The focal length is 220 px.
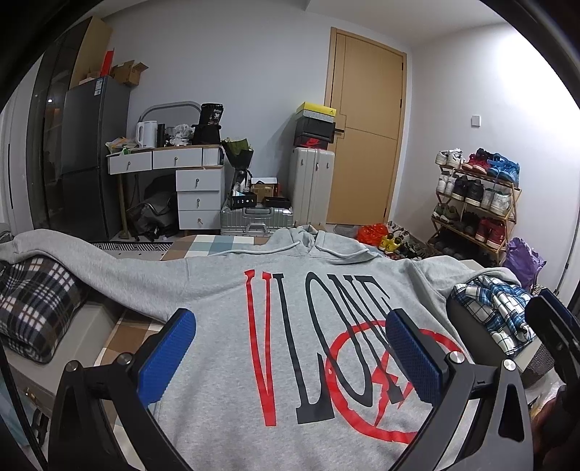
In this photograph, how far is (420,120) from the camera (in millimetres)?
1628

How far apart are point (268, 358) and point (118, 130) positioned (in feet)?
6.526

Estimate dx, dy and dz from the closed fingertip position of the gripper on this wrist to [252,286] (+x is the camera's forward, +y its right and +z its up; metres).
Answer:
(0.266, -0.064, -0.026)

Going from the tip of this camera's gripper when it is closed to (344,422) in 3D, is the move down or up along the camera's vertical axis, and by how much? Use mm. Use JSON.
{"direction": "down", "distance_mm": 137}

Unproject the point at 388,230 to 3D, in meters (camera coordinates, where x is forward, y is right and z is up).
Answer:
(1.878, 0.896, 0.204)

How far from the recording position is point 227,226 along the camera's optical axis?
1.373m

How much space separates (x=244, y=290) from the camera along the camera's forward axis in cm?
38.5

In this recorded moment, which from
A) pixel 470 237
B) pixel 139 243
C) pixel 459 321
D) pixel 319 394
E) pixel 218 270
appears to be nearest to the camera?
pixel 319 394

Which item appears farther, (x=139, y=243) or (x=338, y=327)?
(x=139, y=243)

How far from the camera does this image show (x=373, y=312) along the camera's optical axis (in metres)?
0.345

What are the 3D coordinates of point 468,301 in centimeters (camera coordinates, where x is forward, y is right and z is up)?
(28.8, 30.8, -8.4)

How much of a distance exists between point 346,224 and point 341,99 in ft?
4.003

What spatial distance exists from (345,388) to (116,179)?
1.912 metres

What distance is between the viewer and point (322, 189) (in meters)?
1.489

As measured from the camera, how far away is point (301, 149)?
53.19 inches

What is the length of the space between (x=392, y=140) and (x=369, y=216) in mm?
841

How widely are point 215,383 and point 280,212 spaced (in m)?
1.208

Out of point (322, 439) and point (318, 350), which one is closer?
point (322, 439)

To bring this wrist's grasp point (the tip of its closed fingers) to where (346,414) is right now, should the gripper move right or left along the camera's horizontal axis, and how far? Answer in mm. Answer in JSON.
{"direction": "right", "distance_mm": 60}

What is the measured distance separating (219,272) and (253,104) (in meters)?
1.648

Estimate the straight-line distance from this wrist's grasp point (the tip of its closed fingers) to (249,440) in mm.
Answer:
149

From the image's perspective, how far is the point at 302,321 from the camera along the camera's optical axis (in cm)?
32.3

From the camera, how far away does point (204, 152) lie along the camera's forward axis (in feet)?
4.249

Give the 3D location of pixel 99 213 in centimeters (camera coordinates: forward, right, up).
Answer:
(127.8, -148.1, 30.6)

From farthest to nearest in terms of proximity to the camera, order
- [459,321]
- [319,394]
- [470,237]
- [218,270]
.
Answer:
[470,237]
[218,270]
[459,321]
[319,394]

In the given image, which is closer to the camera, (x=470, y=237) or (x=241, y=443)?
(x=241, y=443)

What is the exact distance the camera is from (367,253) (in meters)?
0.503
